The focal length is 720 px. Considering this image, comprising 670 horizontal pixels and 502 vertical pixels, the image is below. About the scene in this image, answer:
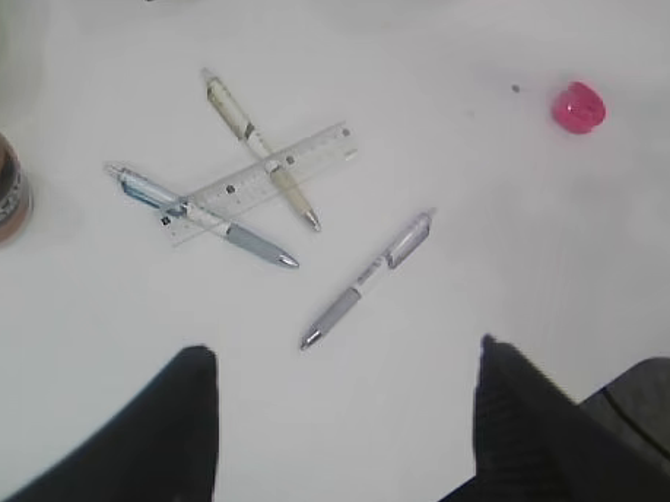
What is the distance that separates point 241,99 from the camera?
53.4 centimetres

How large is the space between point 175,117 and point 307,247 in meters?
0.14

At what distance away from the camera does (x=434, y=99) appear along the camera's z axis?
57.3 cm

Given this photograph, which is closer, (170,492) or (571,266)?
(170,492)

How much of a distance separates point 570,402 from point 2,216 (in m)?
0.40

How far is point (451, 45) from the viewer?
59.1 cm

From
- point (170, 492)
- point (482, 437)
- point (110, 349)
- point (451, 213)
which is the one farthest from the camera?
point (451, 213)

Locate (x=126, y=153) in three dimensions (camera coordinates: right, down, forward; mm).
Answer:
(-147, -68, 503)

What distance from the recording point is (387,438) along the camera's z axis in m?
0.49

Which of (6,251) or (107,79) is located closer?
(6,251)

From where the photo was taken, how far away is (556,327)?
546 millimetres

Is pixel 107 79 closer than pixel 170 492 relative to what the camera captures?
No

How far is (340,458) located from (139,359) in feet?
0.48

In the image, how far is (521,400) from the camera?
9.8cm

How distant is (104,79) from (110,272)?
14.3 cm

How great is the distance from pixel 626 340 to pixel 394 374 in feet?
0.62

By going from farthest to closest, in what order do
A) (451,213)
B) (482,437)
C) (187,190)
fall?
(451,213) → (187,190) → (482,437)

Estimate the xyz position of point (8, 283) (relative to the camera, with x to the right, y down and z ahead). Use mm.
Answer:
(-208, 21, 463)

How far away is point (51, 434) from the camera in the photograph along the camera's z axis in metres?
0.45

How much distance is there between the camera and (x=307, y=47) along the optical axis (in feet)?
1.83

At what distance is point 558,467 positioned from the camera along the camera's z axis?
8.4cm

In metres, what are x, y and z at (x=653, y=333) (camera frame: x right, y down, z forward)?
(0.246, 0.063, 0.564)

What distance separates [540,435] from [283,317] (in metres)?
0.41
